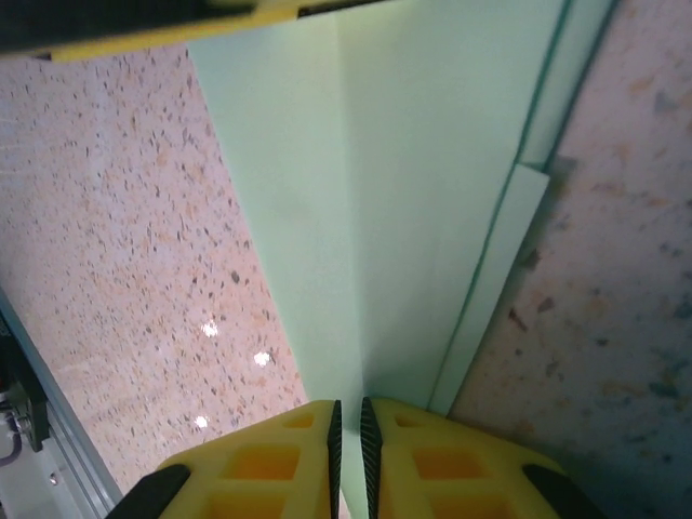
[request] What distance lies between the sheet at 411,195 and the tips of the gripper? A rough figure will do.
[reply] ~5 cm
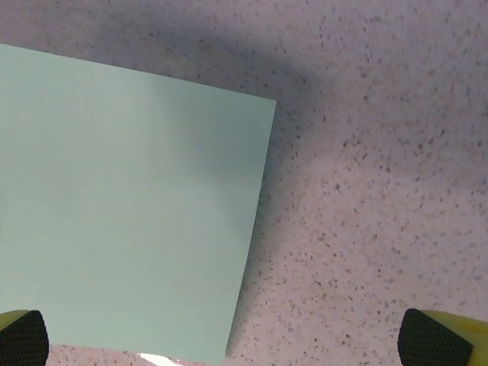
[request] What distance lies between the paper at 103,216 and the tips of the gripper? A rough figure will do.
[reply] ~16 cm
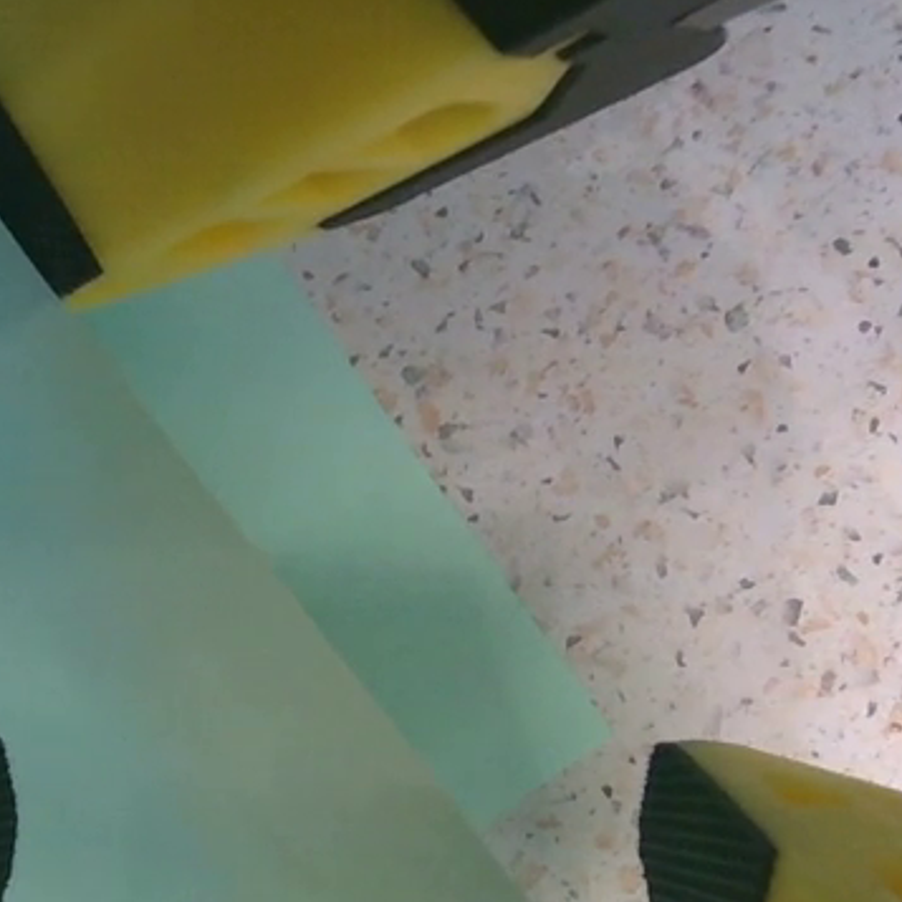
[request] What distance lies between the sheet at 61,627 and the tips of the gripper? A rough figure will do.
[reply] ~6 cm
